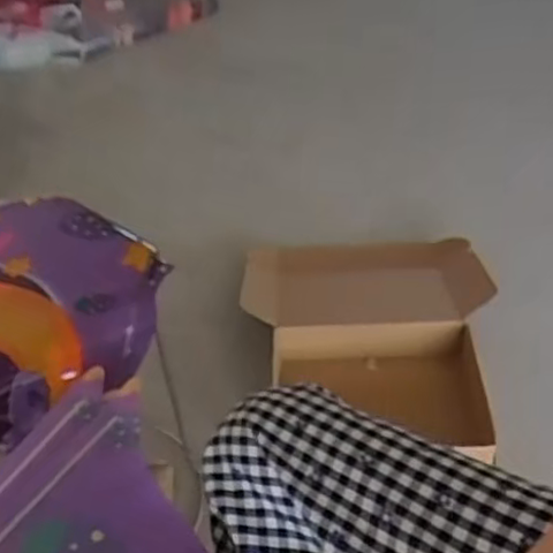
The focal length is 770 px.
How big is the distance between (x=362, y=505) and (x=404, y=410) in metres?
0.978

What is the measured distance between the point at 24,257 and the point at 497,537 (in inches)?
26.25

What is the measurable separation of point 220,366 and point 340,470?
3.183 ft

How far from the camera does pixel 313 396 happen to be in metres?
0.582

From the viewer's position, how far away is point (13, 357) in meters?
0.781

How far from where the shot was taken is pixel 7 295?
2.815 ft

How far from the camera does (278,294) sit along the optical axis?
1628 millimetres

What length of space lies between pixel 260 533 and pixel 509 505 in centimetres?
17.6

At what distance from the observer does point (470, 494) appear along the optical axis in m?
0.491

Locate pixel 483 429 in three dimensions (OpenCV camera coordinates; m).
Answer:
(0.393, 0.293, 1.490)

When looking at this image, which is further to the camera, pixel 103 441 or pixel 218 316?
pixel 218 316

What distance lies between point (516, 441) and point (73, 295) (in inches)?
28.70

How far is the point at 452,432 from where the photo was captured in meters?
1.488

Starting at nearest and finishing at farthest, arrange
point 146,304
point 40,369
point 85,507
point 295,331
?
1. point 85,507
2. point 40,369
3. point 146,304
4. point 295,331

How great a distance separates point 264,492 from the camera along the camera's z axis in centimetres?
55.6

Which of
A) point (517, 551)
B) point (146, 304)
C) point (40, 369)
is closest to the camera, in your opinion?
point (517, 551)

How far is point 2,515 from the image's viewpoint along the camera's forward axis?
56.6 cm

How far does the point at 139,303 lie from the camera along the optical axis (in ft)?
2.831

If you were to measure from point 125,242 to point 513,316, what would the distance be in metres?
0.770

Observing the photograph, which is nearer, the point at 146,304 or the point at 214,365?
the point at 146,304

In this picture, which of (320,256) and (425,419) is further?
(320,256)

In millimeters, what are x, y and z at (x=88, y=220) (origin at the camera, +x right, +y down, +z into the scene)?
(-245, -72, 997)

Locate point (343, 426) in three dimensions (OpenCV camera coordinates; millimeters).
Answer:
(48, 107, 549)
